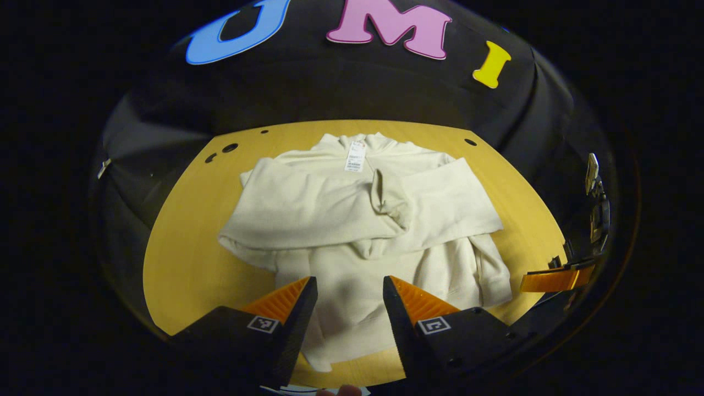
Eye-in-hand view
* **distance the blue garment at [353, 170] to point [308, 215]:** blue garment not visible
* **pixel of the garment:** [363, 220]
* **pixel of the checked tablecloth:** not in the image
